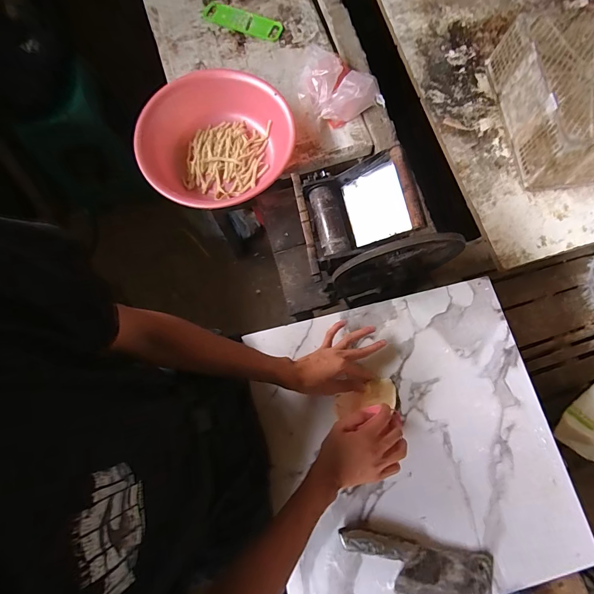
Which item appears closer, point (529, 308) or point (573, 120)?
point (573, 120)

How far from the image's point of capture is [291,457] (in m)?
0.599

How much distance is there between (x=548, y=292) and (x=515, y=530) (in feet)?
2.437

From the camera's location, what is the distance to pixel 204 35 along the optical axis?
1.137 meters

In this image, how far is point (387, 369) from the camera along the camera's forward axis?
62.2 cm

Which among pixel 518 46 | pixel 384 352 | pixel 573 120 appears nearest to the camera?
pixel 384 352

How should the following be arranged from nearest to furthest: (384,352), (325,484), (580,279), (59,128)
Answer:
1. (325,484)
2. (384,352)
3. (580,279)
4. (59,128)

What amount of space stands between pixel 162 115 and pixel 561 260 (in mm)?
1273

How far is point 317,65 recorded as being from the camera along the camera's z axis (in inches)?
39.93

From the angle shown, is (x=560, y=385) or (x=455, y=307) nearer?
(x=455, y=307)

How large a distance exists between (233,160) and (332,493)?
87.4cm

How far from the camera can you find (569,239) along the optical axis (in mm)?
868

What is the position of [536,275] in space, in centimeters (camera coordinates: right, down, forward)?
(75.8, -6.8, 102.4)

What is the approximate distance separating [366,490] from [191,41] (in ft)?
4.469

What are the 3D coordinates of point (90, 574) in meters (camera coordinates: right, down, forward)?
(-0.130, 0.177, 0.242)

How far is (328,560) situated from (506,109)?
46.60 inches

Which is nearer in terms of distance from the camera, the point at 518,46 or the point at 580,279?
the point at 518,46

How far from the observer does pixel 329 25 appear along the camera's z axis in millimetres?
1097

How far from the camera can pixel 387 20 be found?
3.536ft

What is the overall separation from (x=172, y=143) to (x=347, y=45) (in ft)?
2.104

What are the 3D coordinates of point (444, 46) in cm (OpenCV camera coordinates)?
(47.6, -80.6, 104.4)

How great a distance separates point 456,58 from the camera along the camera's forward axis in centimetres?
103.3

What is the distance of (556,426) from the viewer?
2.721ft
